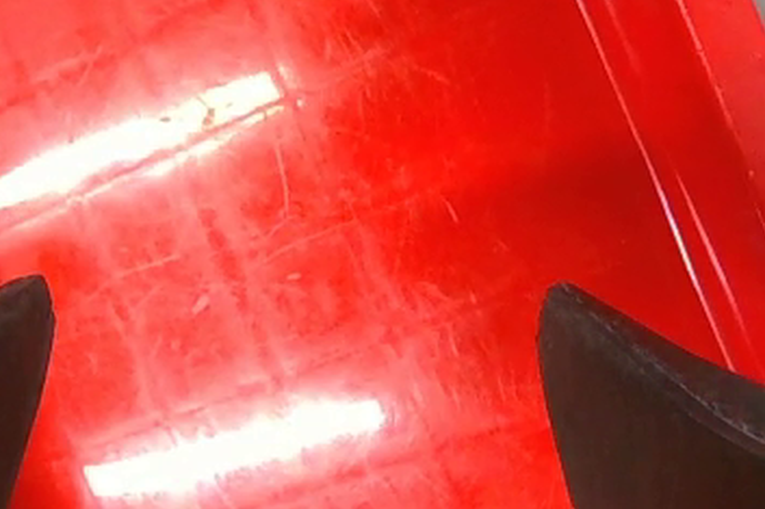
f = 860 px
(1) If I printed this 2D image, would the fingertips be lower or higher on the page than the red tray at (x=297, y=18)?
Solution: The fingertips are lower in the 2D image.
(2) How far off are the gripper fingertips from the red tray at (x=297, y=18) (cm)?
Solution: Measured from the fingertips, the red tray at (x=297, y=18) is 12.8 centimetres away.
